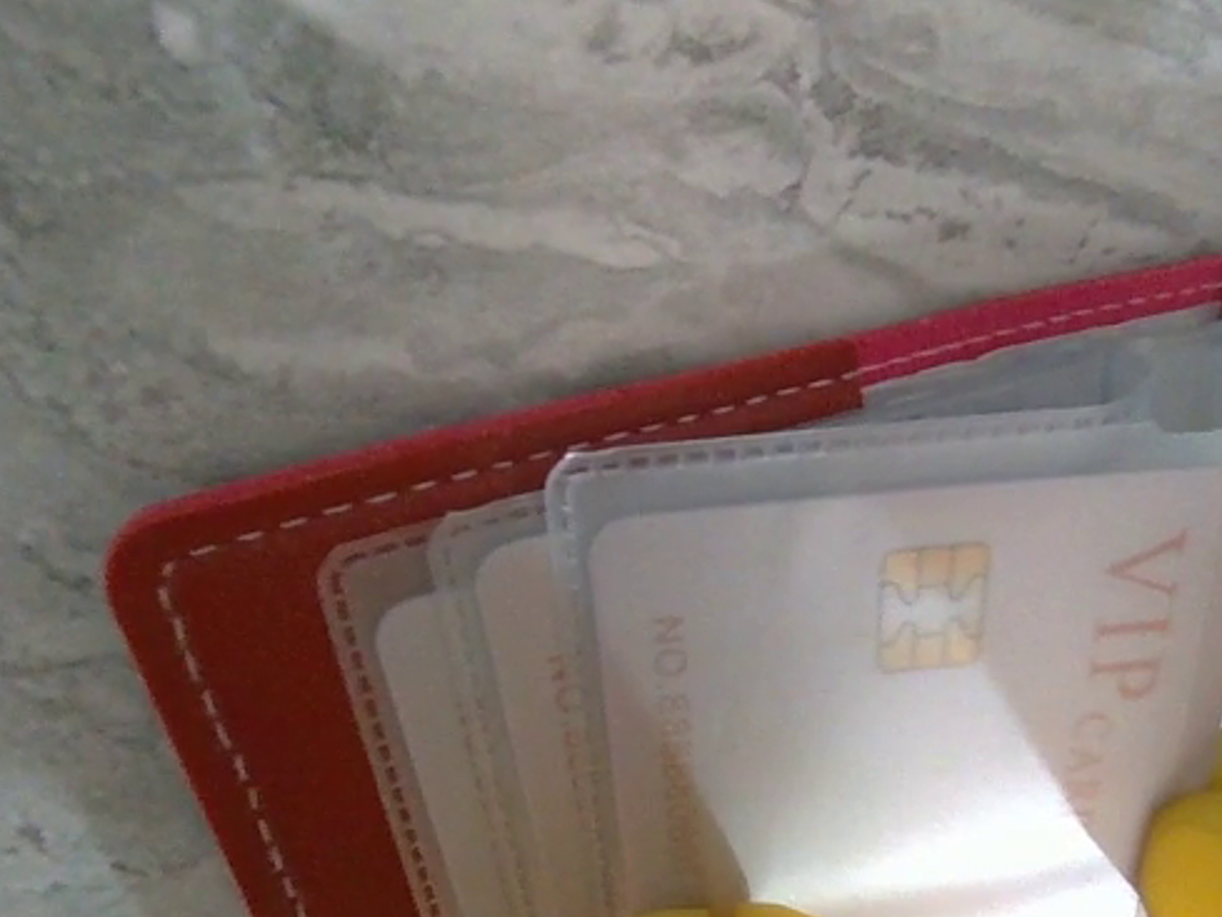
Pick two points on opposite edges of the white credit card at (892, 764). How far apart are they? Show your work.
True span ≈ 5.4 cm
Edge pixels: (611, 784), (1209, 743)
Apparent span = √((1209 − 611)² + (784 − 743)²) = 599 px
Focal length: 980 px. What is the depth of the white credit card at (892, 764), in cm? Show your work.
Depth = focal length × true span ÷ apparent span = 980 × 5.4 ÷ 599 = 8.8 cm
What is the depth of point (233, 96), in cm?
6.2
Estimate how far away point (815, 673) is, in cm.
8.1
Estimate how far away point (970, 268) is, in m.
0.09
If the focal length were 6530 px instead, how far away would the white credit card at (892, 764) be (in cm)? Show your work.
Depth = focal length × true span ÷ apparent span = 6530 × 5.4 ÷ 599 = 58.9 cm
